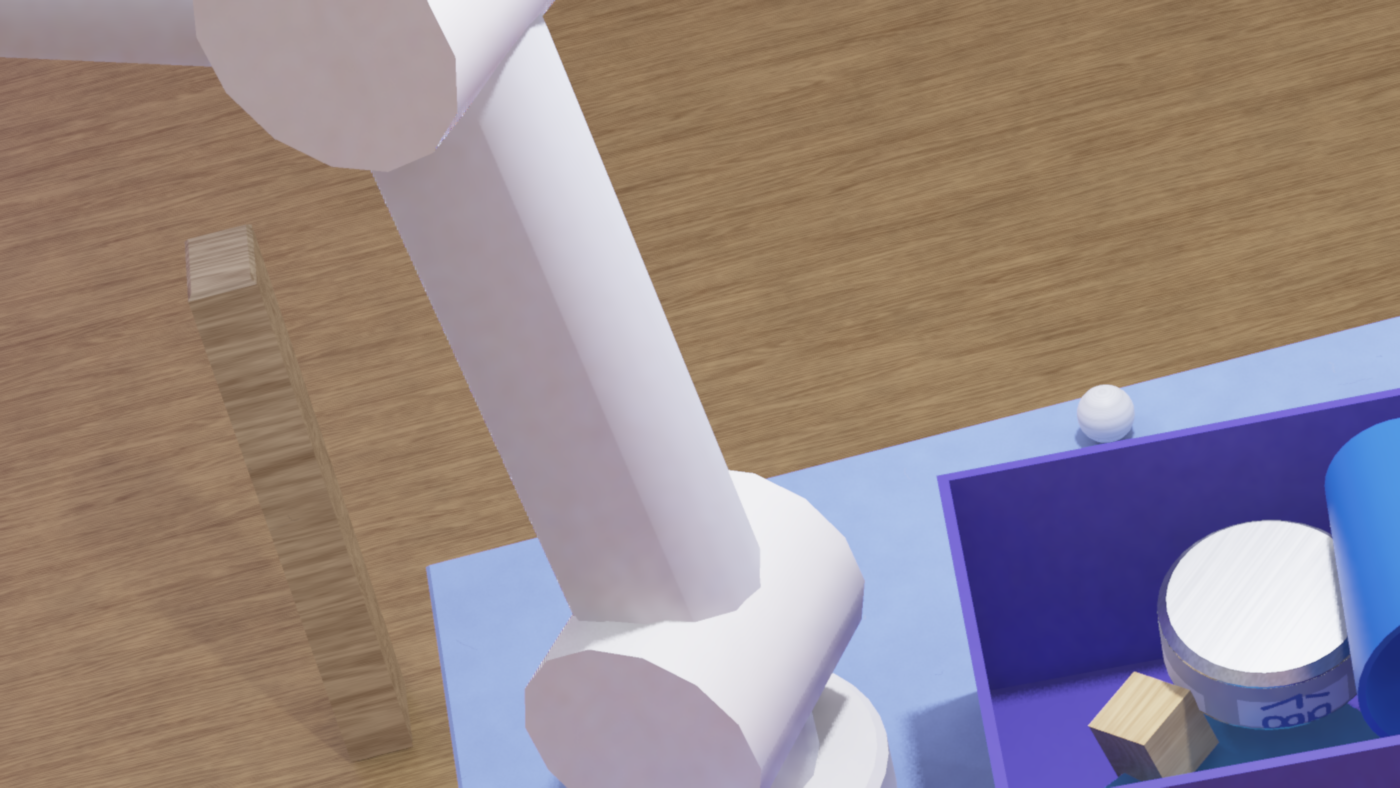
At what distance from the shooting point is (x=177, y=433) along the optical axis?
3.31m

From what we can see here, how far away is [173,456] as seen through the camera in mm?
3283

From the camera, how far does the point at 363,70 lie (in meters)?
1.11

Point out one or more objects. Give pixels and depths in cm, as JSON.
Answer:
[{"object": "can", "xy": [1258, 626], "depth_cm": 127.6}, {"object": "ball", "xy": [1105, 413], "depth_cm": 150.5}]

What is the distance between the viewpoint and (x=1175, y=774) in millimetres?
1289

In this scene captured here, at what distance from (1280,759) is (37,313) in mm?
2556

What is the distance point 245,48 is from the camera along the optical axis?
1.12 m

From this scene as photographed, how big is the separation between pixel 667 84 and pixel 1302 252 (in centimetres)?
81.3

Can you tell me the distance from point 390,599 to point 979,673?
1843 mm

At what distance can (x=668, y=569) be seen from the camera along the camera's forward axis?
4.085 feet

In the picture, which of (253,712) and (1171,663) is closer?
(1171,663)

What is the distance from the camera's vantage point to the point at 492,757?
1433 millimetres

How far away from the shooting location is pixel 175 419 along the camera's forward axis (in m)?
3.33

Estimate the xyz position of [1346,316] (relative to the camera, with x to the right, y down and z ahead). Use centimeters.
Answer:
(61.0, -7.3, 309.4)

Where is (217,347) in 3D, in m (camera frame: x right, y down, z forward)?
(-0.382, -0.037, 2.593)

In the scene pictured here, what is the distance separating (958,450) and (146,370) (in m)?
2.00

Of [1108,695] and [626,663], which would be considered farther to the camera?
[1108,695]

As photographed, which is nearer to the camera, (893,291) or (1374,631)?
(1374,631)
